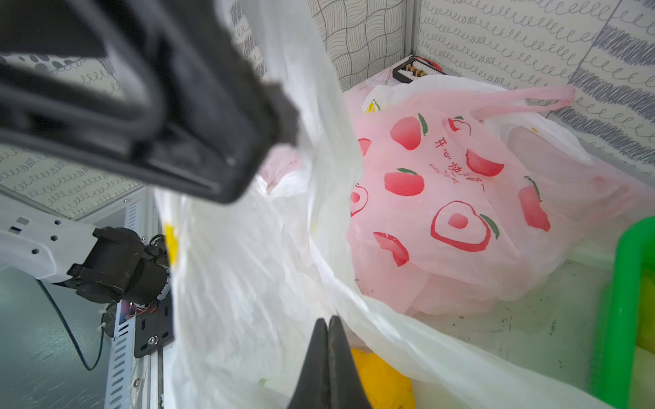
- The pink strawberry bag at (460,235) — how far ahead of the fingertips along the approach axis (cm)? Just the number.
= 16
- In this picture, the pink strawberry bag is left of the gripper or right?
= right
